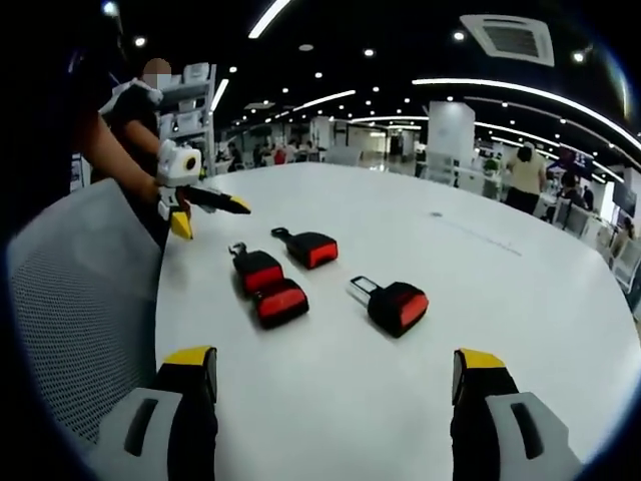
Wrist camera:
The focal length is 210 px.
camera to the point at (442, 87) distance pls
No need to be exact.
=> The distance between the lens and the point at (442, 87) is 3505 mm.
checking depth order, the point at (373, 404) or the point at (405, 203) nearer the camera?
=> Of the point at (405, 203) and the point at (373, 404), the one nearer the lens is the point at (373, 404).
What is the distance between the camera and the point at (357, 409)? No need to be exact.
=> The point at (357, 409) is at a depth of 122 mm.
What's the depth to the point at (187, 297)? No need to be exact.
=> Measured from the camera, the point at (187, 297) is 228 mm away.
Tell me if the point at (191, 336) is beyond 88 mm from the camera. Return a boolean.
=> true
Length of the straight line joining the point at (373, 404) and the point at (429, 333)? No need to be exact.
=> The straight-line distance between the point at (373, 404) and the point at (429, 333) is 95 mm.
